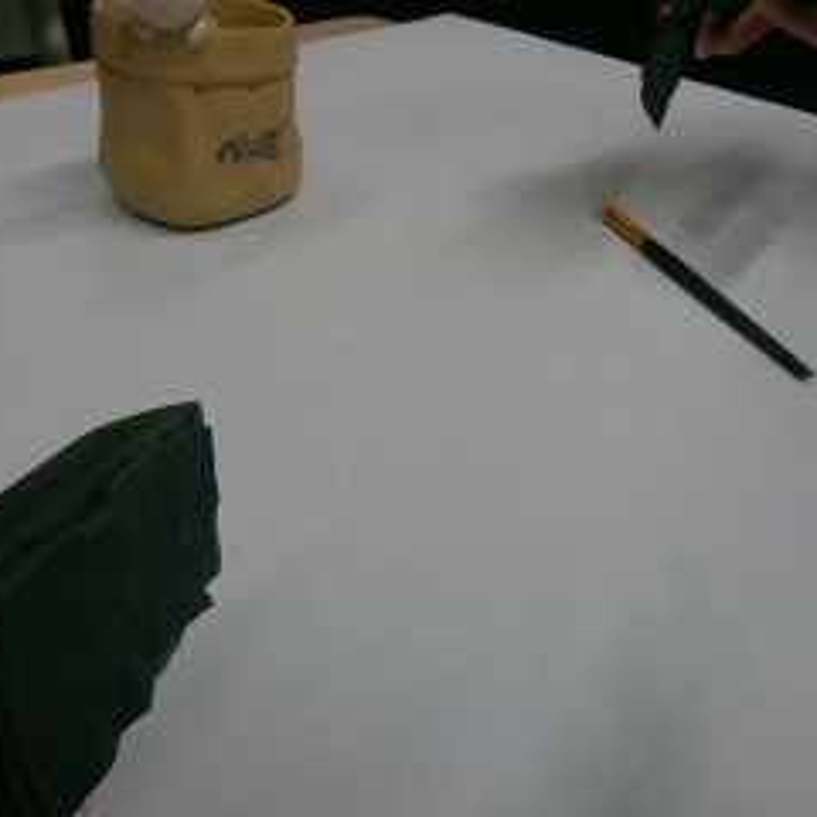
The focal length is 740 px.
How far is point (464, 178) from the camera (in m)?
0.40
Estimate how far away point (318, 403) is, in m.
0.24
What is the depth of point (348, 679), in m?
0.17
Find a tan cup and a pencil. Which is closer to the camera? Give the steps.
Tan cup: at (199, 158), depth ≈ 29.5 cm
Pencil: at (611, 212), depth ≈ 37.4 cm
Comparison: 29.5 < 37.4
Closer: tan cup
